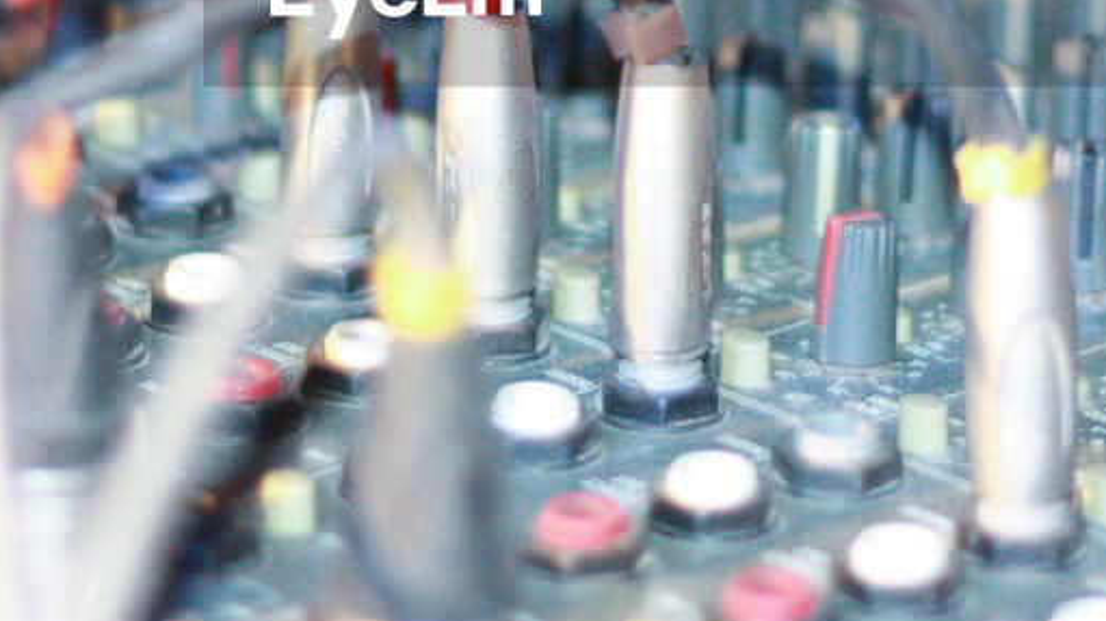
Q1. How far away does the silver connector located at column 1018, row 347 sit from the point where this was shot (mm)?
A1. 560 millimeters.

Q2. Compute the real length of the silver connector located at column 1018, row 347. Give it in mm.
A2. 43 millimeters.

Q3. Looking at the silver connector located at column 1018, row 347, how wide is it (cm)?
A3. 1.2 centimeters.

